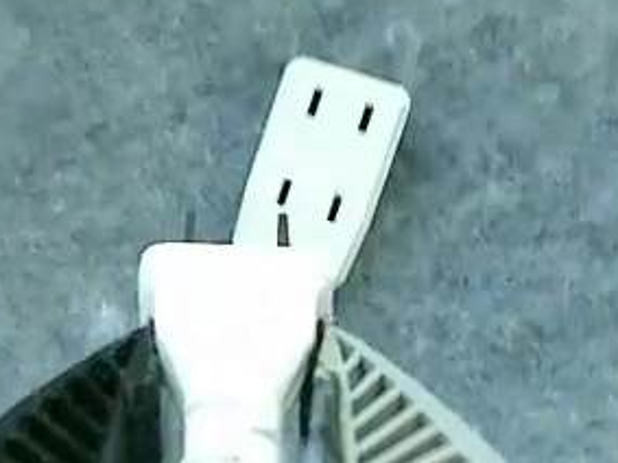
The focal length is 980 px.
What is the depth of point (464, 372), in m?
0.24
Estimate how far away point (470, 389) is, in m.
0.24
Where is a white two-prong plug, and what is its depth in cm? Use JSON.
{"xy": [230, 429], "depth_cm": 12.0}
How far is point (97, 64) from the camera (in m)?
0.25
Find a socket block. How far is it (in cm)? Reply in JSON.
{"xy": [333, 134], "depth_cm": 22.2}
